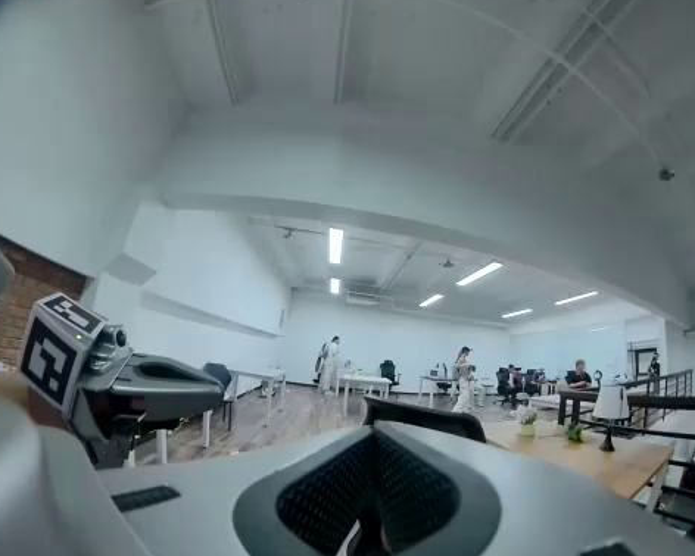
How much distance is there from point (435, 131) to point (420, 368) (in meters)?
5.731

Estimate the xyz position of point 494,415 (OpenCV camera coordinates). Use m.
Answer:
(3.232, 3.025, 3.681)

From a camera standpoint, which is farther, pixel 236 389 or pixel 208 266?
pixel 236 389

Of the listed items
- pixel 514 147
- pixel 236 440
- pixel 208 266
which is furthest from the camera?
pixel 208 266

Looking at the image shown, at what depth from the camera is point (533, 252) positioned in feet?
4.740

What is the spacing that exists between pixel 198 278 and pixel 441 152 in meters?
2.938

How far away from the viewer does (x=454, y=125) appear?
176.0cm

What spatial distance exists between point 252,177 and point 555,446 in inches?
100.27

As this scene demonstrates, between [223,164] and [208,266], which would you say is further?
[208,266]

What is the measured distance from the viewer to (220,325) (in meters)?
3.250

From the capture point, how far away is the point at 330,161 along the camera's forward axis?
1.537 m

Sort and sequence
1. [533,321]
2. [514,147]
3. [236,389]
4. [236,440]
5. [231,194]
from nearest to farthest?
[231,194] < [514,147] < [236,440] < [236,389] < [533,321]

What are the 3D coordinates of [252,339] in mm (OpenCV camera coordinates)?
(-2026, 1237, 4449)

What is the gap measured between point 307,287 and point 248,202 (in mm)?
5029

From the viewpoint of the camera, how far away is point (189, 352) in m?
2.458

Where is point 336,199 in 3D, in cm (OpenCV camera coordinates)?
(-7.7, -51.4, 144.1)

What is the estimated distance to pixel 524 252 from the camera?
57.75 inches

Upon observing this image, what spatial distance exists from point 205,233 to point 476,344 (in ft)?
22.801

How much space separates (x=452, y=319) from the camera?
6053 mm

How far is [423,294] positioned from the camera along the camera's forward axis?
20.021 ft

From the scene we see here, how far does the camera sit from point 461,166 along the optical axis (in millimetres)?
1615

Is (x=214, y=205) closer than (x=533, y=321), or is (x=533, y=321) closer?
(x=214, y=205)

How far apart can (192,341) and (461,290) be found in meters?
6.300
